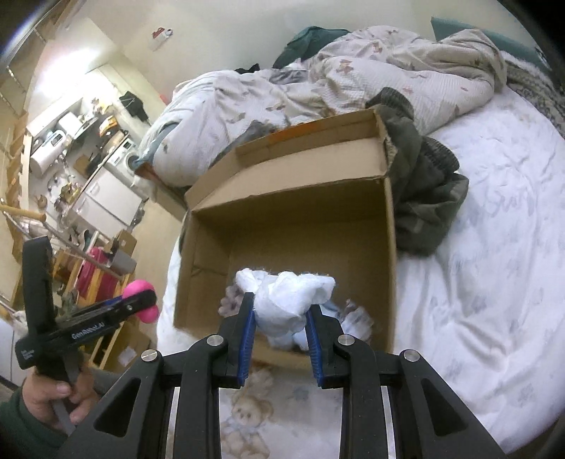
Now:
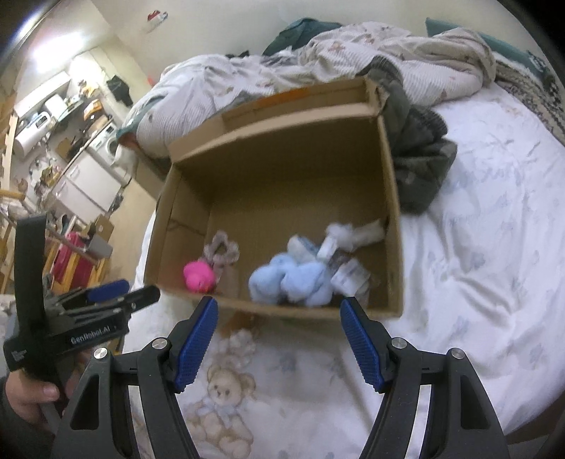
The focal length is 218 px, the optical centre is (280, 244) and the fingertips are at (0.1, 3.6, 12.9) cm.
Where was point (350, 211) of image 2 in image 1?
[360, 258]
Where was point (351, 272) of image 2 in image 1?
[357, 320]
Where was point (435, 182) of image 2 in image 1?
[444, 226]
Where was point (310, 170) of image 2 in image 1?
[323, 217]
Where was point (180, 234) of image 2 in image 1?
[203, 278]
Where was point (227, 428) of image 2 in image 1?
[248, 443]
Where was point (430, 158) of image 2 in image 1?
[438, 204]
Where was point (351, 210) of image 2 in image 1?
[361, 257]
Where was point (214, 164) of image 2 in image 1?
[230, 213]
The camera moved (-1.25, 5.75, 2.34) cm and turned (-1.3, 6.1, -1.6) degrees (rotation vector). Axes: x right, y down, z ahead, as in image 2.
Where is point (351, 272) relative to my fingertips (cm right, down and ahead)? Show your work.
In image 1: (357, 320)
Lens distortion: too large to triangulate
Depth by eye ≈ 22.5 cm
Right of the camera ≈ 7.7 cm
Down from the camera ≈ 3.0 cm
From the fingertips = (right, down, depth) − fingertips = (7.7, 3.0, 22.5) − (0.1, 3.6, 12.9) = (7.6, -0.6, 9.6) cm
Would the fingertips close on that exact spot? no
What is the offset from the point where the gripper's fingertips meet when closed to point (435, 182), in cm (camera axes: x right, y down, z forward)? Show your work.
In image 1: (444, 226)
Lens distortion: too large to triangulate
Depth by eye ≈ 22.2 cm
Right of the camera ≈ 20.2 cm
Down from the camera ≈ -8.1 cm
From the fingertips = (right, down, depth) − fingertips = (20.2, -8.1, 22.2) − (0.1, 3.6, 12.9) = (20.1, -11.7, 9.3) cm
Would the fingertips close on that exact spot? no
